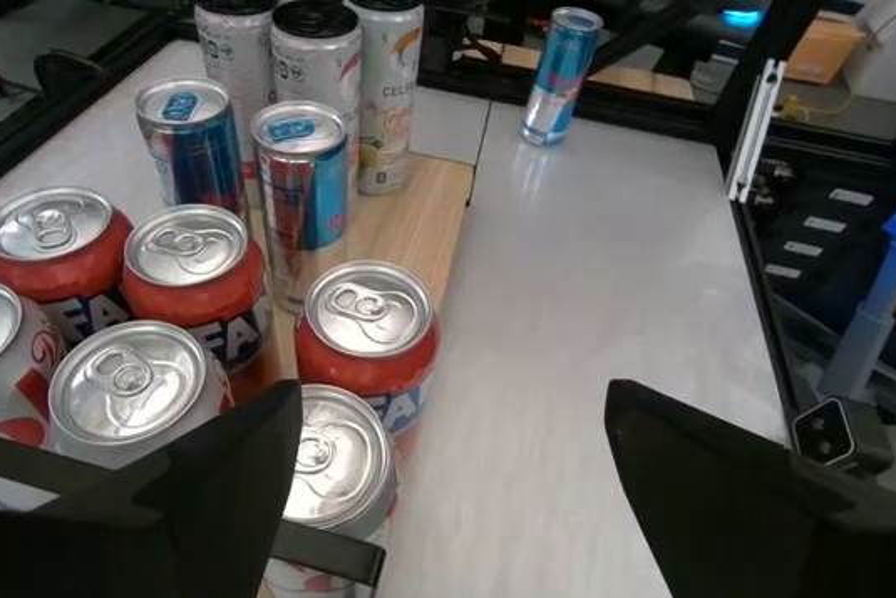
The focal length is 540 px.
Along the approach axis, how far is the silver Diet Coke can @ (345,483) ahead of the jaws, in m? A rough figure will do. 0.05 m
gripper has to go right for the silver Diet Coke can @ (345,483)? Nope
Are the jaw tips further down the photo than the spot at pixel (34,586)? Nope
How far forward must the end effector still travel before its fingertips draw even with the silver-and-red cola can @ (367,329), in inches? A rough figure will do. 4 in
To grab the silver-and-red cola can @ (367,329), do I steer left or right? Left
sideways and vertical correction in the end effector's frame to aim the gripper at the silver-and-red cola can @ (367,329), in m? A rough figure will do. Left 0.02 m and down 0.03 m
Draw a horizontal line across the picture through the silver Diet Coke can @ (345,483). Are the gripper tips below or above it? Above
